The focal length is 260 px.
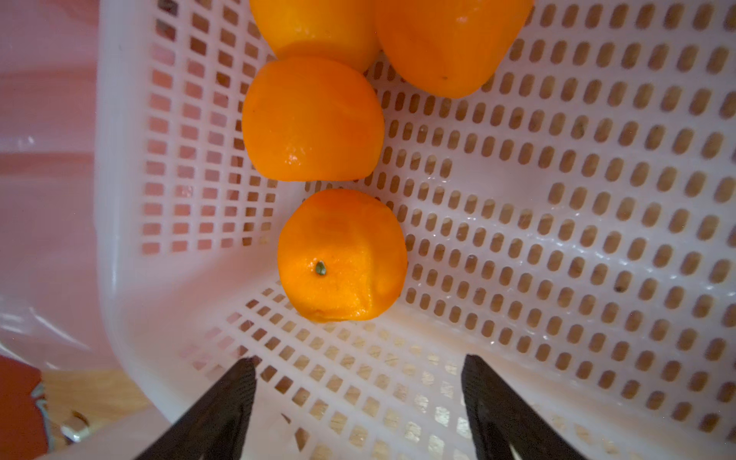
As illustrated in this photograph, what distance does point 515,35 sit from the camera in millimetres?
106

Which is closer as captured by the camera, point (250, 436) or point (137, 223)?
point (250, 436)

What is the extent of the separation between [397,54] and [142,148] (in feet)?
0.432

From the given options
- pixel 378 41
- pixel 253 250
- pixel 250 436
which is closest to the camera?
pixel 250 436

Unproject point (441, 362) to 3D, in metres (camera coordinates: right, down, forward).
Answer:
(0.047, 0.074, 0.149)

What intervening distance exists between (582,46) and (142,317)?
25.9 cm

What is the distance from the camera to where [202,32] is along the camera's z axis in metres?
0.133

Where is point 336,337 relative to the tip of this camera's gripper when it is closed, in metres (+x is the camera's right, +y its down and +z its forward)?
(-0.015, 0.012, 0.057)

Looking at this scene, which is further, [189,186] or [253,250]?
[253,250]

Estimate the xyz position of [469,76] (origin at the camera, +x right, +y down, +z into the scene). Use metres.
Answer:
(0.048, -0.060, 0.113)

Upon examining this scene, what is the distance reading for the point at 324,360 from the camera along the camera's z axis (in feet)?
0.458

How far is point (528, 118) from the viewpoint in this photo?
5.41 inches

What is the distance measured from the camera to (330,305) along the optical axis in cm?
13.4

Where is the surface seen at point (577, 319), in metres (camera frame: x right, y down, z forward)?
(0.113, 0.046, 0.134)

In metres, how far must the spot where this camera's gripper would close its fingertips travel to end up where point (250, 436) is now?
0.056

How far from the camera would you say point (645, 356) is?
0.125 m

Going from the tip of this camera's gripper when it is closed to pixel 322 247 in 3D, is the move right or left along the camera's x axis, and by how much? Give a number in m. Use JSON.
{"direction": "left", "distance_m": 0.020}

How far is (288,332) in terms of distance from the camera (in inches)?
5.89

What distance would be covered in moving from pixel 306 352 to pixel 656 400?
0.573ft

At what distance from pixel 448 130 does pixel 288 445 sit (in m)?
0.166

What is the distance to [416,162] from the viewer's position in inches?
6.44

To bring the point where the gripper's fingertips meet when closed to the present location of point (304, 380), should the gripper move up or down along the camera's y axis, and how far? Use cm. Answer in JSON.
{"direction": "down", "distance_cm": 2.2}

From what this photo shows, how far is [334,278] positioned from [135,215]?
10.8cm

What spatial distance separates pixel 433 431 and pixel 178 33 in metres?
0.217

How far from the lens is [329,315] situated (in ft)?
0.450

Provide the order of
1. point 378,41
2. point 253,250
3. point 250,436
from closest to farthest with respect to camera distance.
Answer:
point 250,436
point 378,41
point 253,250

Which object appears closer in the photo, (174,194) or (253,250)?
(174,194)
